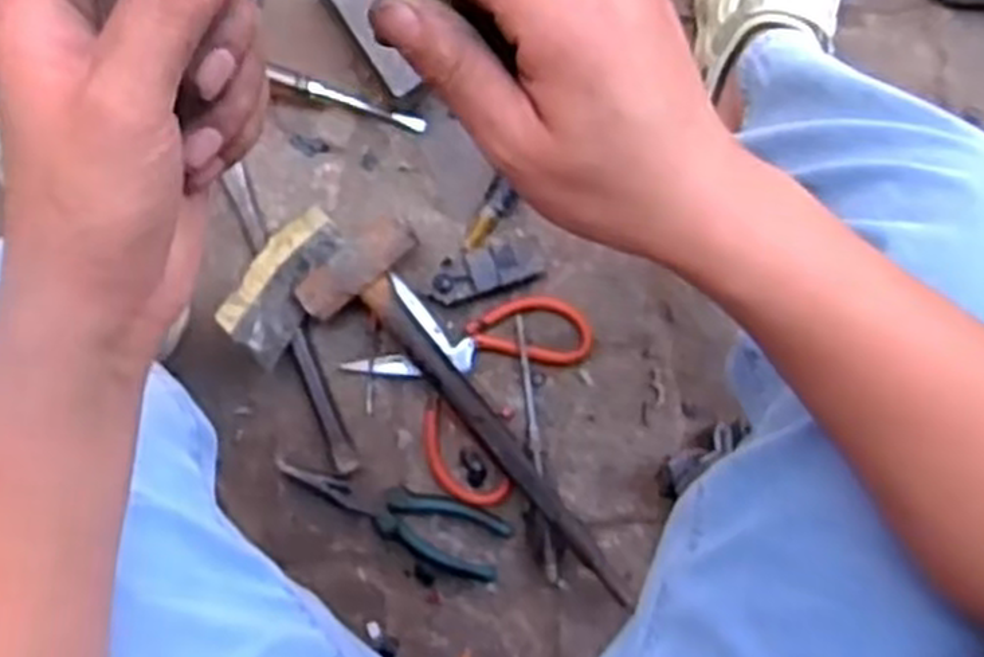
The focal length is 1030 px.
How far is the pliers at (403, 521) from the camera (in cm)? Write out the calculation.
Edges: (279, 465), (510, 537)
Real span parallel to the image plane ≈ 19.5 cm
Apparent span = sqrt((510 - 279)^2 + (537 - 465)^2) = 242 px
Depth = focal length * real span / apparent span = 1030 * 19.5 / 242 = 83.0 cm
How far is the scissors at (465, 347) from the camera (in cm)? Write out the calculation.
Edges: (340, 366), (542, 447)
Real span parallel to the image plane ≈ 17.6 cm
Apparent span = sqrt((542 - 340)^2 + (447 - 366)^2) = 218 px
Depth = focal length * real span / apparent span = 1030 * 17.6 / 218 = 83.2 cm
